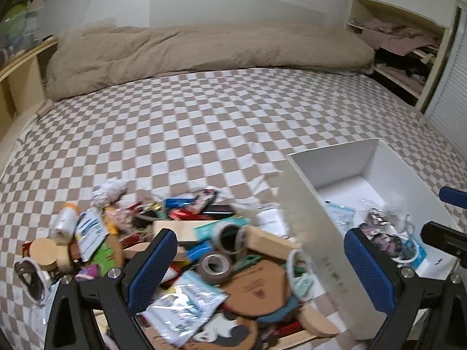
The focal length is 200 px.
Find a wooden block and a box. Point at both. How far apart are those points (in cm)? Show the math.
Wooden block: pixel (261, 240), depth ≈ 26.9 cm
Box: pixel (313, 236), depth ≈ 27.4 cm
Difference in the image plane ≈ 7.6 cm
Depth difference = 27.4 - 26.9 = 0.5 cm
Straight-line distance = sqrt(difference in the image plane^2 + depth difference^2) = sqrt(7.6^2 + 0.5^2) = 7.6 cm
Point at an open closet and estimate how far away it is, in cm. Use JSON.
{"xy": [401, 44], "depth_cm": 82.2}
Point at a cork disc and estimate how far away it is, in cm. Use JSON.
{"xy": [258, 288], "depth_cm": 22.7}
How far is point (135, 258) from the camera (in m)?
0.076
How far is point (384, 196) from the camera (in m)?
0.412
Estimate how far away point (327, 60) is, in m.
0.942
